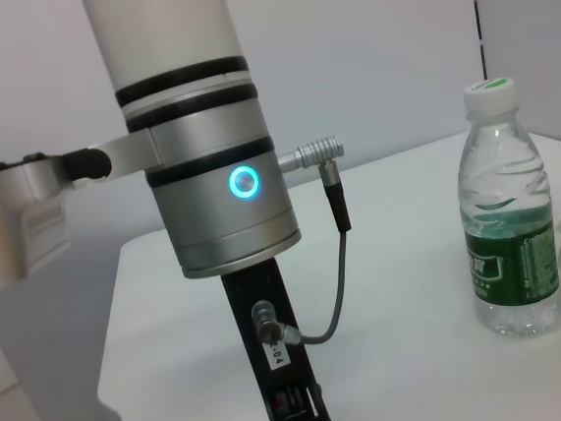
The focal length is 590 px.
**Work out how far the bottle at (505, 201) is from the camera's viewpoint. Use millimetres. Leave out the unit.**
386

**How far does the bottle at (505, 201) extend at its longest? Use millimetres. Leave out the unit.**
178

